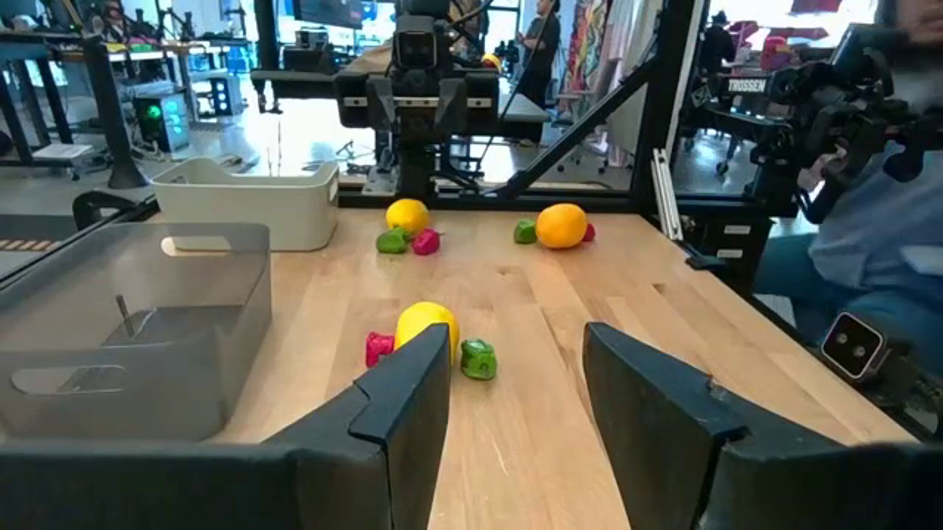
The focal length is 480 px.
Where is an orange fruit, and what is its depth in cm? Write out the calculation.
Location: (562, 220)
Endpoints: (537, 225), (585, 225)
Span in pixels = 585 - 537 = 48 px
Real span ~ 6.1 cm
Distance from the camera = focal length * real span / span in pixels = 480 * 6.1 / 48 = 61.0 cm
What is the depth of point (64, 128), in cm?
382.8
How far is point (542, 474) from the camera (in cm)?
29.3
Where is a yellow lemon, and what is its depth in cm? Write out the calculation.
Location: (407, 214)
Endpoints: (386, 216), (428, 216)
Span in pixels = 428 - 386 = 42 px
Real span ~ 5.2 cm
Distance from the camera = focal length * real span / span in pixels = 480 * 5.2 / 42 = 59.4 cm
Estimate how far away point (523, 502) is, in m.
0.27
